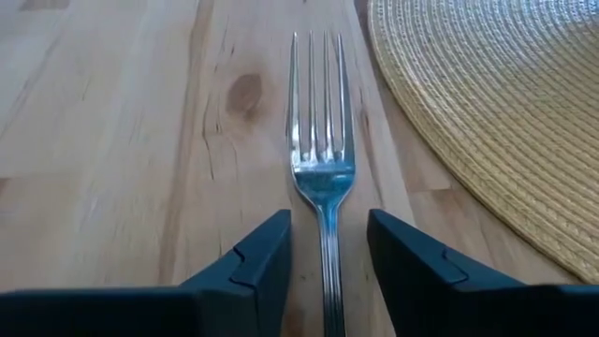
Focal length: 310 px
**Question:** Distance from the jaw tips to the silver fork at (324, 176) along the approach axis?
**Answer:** 0.5 in

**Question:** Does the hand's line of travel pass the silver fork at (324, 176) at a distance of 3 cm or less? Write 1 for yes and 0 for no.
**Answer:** 1

